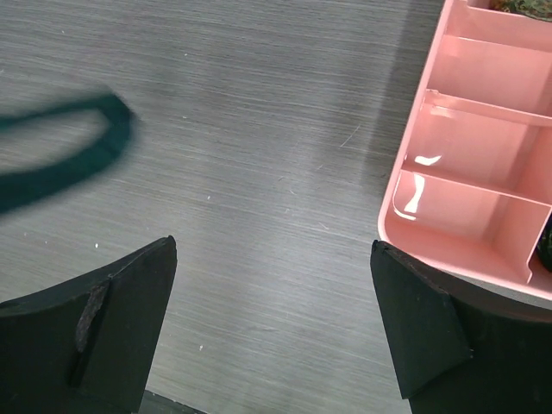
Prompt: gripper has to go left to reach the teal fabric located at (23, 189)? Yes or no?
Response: yes

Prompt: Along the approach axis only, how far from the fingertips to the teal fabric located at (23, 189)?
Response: 8.4 in

